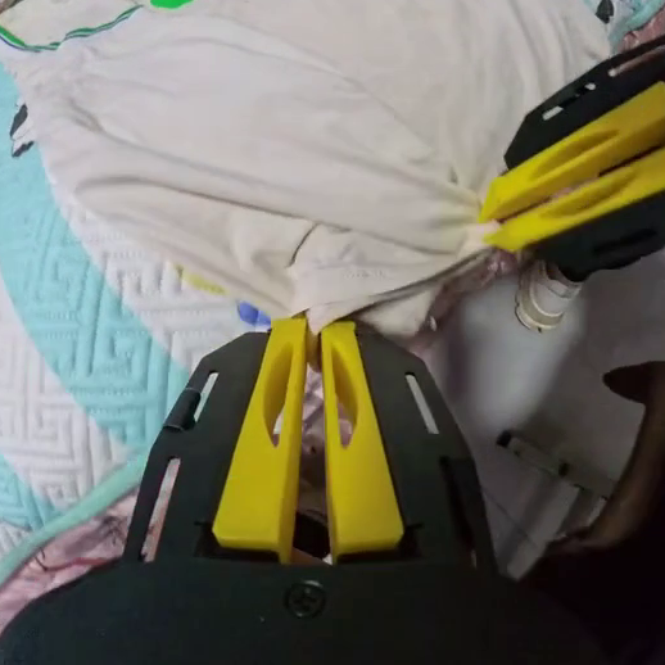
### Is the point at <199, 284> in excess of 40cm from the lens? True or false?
False.

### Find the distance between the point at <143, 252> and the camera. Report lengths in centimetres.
16.8cm.

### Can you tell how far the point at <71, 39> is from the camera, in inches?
7.8in.

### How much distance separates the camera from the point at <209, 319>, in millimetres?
176mm.

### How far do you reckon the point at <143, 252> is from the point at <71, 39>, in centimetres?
25.2cm.

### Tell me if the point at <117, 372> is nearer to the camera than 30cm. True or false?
True.

